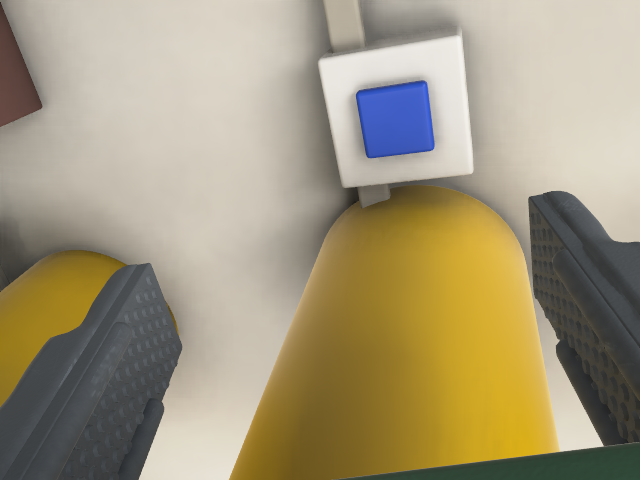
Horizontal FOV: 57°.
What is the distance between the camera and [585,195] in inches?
11.03

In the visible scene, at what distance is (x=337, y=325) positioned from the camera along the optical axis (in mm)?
205

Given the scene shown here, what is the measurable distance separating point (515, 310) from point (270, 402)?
0.330 ft

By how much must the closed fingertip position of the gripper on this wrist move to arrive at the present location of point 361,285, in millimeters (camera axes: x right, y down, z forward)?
(10, 7, 69)

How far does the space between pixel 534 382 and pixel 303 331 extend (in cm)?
8.2

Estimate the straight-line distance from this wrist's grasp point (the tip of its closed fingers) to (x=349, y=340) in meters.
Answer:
0.047

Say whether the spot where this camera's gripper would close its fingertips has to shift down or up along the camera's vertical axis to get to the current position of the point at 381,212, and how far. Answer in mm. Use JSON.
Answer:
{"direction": "up", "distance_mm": 22}

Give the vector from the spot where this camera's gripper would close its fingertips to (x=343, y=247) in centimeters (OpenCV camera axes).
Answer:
(0.5, -0.6, 10.8)

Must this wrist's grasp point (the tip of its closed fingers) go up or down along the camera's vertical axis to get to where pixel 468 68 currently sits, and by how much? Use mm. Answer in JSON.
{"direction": "up", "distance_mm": 86}

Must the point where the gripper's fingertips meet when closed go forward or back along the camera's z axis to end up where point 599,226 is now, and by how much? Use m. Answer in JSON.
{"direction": "back", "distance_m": 0.031}

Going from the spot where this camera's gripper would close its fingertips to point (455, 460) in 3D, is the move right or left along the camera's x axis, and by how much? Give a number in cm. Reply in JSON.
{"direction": "right", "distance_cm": 2.9}

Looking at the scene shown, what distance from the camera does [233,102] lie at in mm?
295

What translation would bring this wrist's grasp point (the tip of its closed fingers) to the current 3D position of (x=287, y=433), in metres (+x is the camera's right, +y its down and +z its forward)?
(-0.015, 0.045, 0.015)

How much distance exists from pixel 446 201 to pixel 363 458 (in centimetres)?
15.4

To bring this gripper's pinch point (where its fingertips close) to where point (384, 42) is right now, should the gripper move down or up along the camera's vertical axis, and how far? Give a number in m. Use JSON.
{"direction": "up", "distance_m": 0.094}

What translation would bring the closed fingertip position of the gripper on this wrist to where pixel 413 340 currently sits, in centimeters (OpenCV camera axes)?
(2.4, 2.2, 3.5)

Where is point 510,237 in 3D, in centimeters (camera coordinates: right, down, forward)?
(9.1, -0.1, 28.2)

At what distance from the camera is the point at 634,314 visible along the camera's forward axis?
95 mm

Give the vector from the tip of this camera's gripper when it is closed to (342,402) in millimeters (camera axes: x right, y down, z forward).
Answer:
(1, 37, 15)

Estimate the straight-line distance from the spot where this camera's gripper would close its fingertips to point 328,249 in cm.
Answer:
12.3
